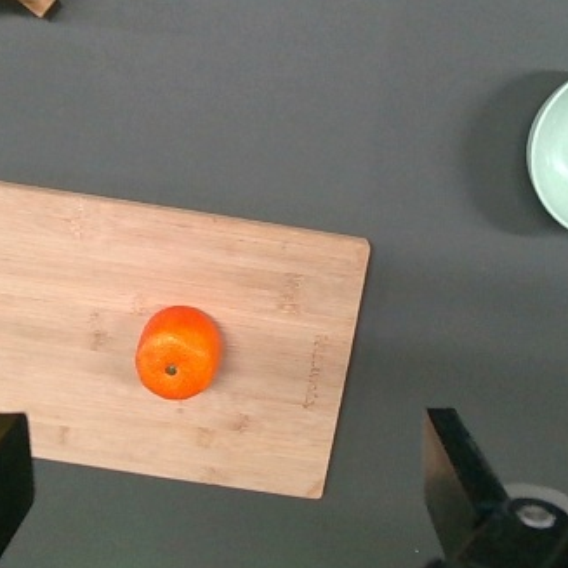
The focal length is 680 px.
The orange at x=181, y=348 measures 0.066 m across.
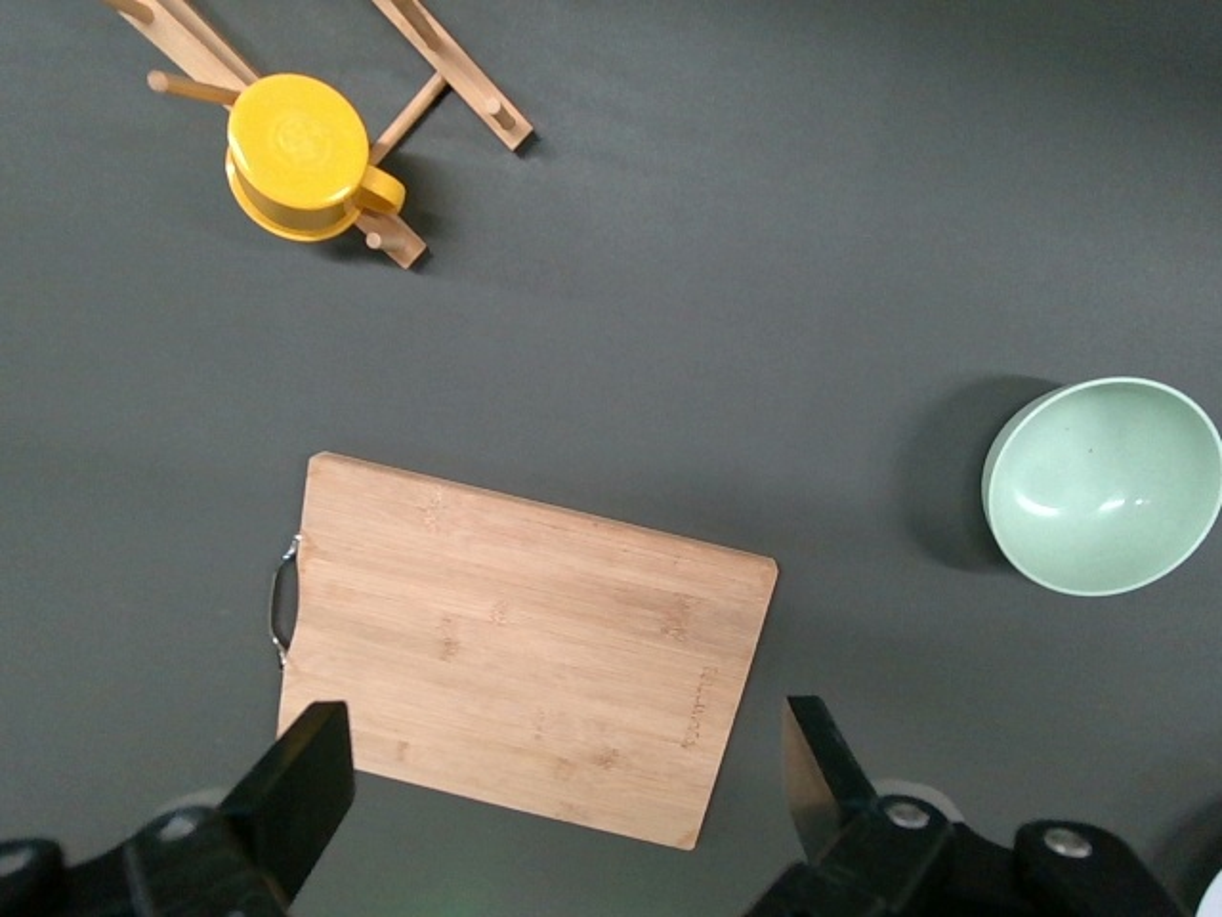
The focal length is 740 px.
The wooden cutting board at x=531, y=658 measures 0.326 m across.
